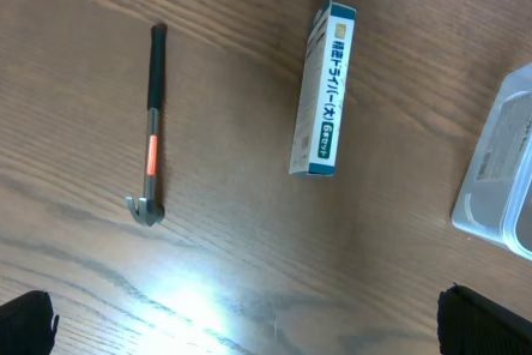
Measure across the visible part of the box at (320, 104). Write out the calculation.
Physical size ~ 13.4 cm
Edges: (311, 174), (335, 3)
Size in pixels = sqrt((335 - 311)**2 + (174 - 3)**2) = 173 px
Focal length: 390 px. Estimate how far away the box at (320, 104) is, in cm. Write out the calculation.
Depth = focal length * physical size / size in pixels = 390 * 13.4 / 173 = 30.2 cm
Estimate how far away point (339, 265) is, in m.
0.369
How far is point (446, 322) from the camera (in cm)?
9.1
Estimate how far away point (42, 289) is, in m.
0.359
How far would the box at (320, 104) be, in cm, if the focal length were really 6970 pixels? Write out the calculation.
Depth = focal length * physical size / size in pixels = 6970 * 13.4 / 173 = 539.9 cm
